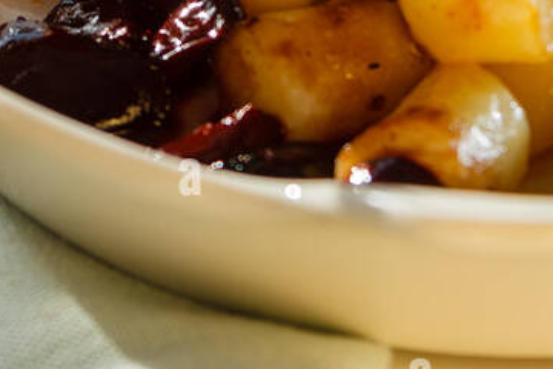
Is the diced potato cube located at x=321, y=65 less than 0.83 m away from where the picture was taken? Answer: yes
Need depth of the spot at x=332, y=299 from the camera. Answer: 42.4 cm
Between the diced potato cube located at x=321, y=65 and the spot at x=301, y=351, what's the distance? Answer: 4.4 cm
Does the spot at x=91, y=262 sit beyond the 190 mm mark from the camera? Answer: yes
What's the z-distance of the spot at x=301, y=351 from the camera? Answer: 42.6 cm
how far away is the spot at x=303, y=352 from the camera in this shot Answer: 42.5 cm
